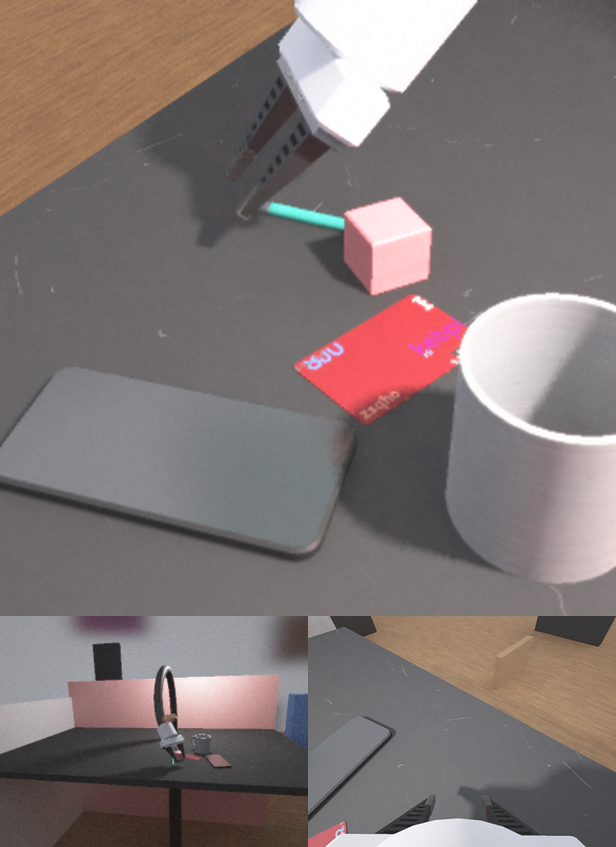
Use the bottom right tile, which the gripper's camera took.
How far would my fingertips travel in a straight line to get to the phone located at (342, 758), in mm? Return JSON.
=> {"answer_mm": 158}
